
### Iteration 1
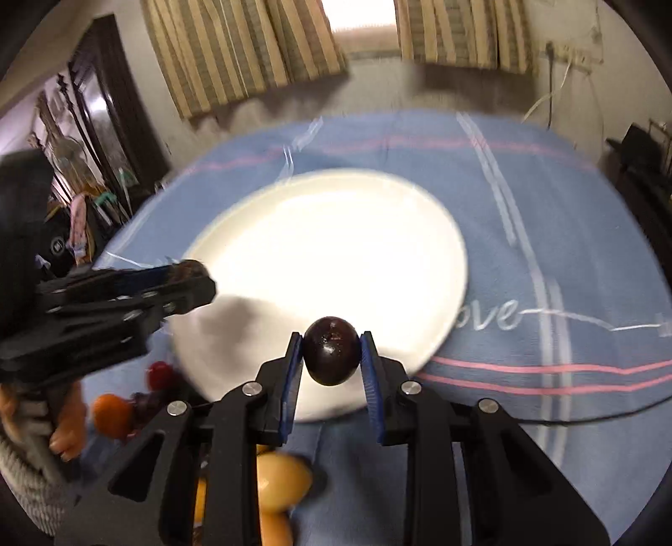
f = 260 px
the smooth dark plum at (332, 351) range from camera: 10.9cm

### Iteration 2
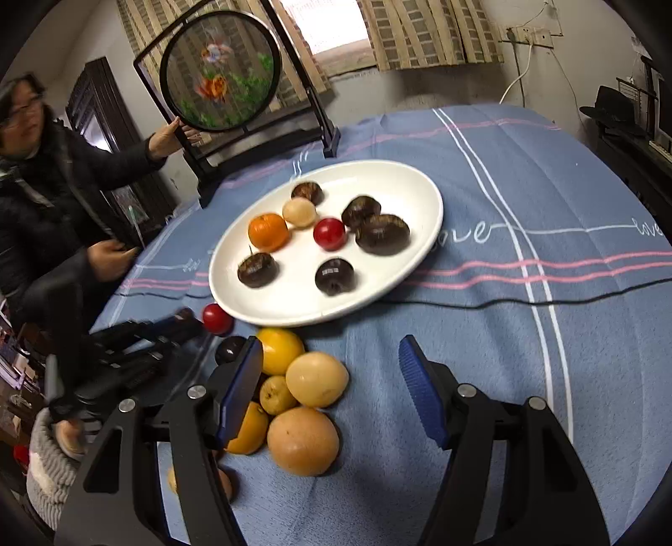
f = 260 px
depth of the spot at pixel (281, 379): 16.4cm
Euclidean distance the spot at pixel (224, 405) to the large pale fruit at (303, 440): 7.3cm
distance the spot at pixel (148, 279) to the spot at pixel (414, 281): 44.4cm
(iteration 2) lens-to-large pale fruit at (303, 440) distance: 12.0cm

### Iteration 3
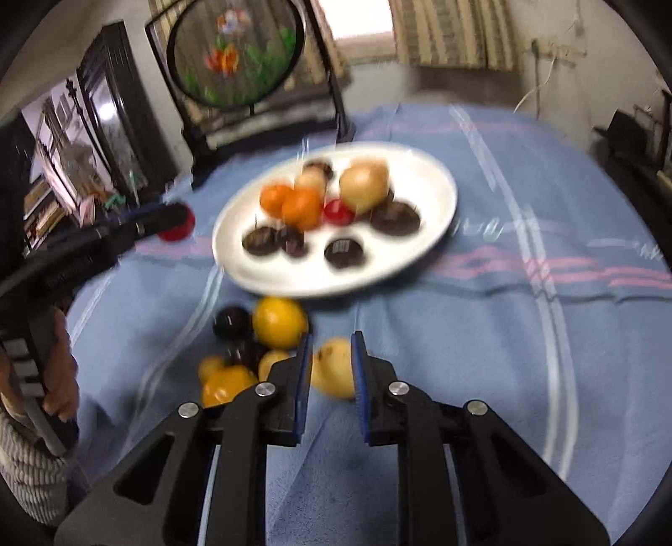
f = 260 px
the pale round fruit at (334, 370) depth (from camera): 13.2cm
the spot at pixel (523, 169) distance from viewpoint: 23.7cm
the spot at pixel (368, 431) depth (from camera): 6.5cm
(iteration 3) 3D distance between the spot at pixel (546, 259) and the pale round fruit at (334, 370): 17.5cm
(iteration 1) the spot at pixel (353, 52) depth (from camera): 68.6cm
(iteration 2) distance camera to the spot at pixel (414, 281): 20.0cm
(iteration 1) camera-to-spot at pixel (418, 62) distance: 65.2cm
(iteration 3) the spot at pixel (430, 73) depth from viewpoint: 72.7cm
